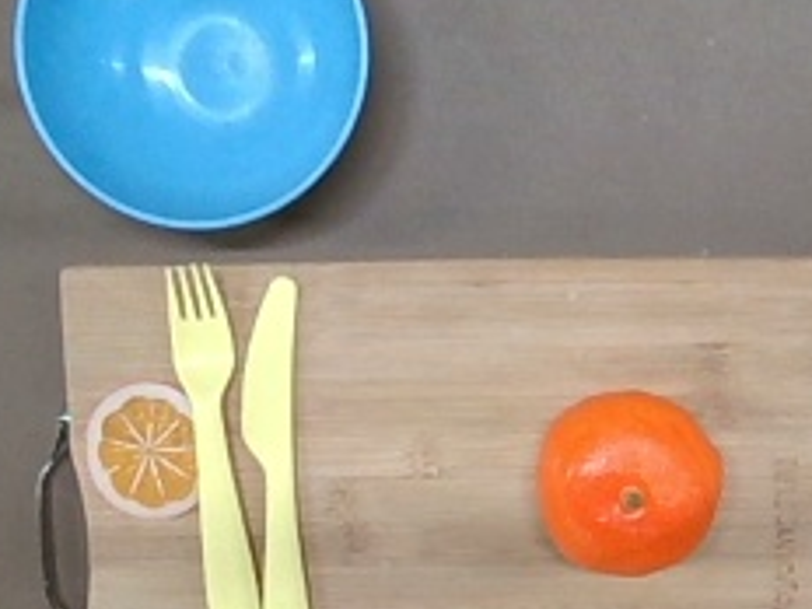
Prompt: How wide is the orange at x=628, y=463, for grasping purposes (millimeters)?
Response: 70

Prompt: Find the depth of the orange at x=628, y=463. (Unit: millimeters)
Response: 514

